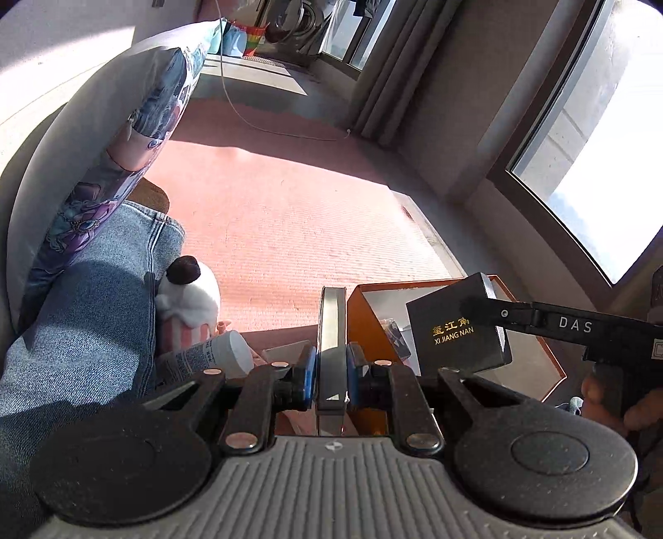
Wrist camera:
Which is nearer to us in this shot, the dark ear or the spot at pixel <364, 94>? Answer in a sentence.
Looking at the dark ear and the spot at pixel <364, 94>, what sits nearer the lens is the dark ear.
Give a pixel on a white tube, and its distance along the optical axis in cm.
<216, 356>, 23.9 cm
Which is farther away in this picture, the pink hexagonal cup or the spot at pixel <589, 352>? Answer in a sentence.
There isn't a pink hexagonal cup in this view.
what depth is the pink mat at <298, 216> at
Answer in a sentence.
The distance from the camera to the pink mat at <298, 216> is 58.6 cm.
The spot at pixel <555, 203> and the spot at pixel <291, 80>: which is further from the camera? Answer in a sentence.
Of the two, the spot at pixel <555, 203> and the spot at pixel <291, 80>, the farther is the spot at pixel <291, 80>.
